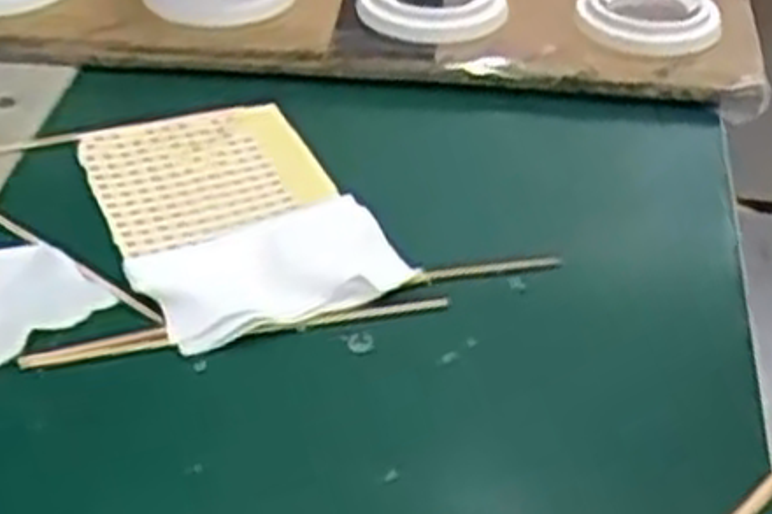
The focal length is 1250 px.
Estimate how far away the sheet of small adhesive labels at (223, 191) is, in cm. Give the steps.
Edges: (95, 198), (310, 149)
Real size ≈ 9.3 cm
Apparent size = √((310 − 95)² + (198 − 149)²) = 221 px
Depth = focal length × real size ÷ apparent size = 1250 × 9.3 ÷ 221 = 52.6 cm
